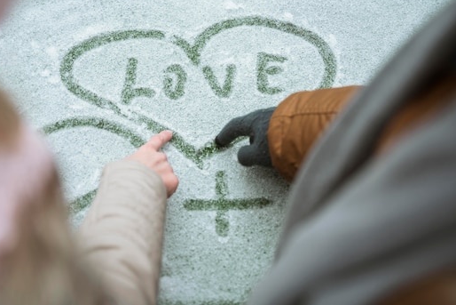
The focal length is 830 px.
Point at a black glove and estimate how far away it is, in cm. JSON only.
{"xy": [255, 135], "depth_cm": 137.9}
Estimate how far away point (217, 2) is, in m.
1.639
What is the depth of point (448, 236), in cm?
82.0
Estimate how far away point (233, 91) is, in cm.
151.9
